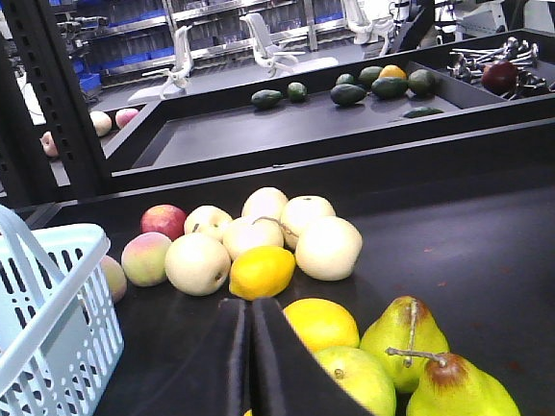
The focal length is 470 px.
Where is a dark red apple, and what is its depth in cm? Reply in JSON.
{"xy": [498, 79], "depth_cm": 111.1}
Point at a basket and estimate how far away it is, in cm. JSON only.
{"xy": [32, 341], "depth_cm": 35.9}
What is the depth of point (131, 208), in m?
0.85
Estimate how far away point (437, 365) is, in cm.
33.6
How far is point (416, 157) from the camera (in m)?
0.77
